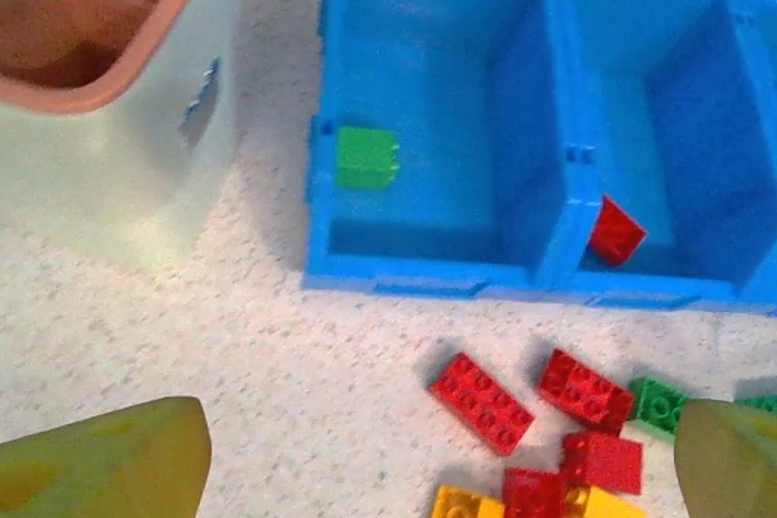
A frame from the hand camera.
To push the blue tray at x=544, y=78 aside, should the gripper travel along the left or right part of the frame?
Right.

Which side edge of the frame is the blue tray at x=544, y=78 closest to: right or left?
Right.

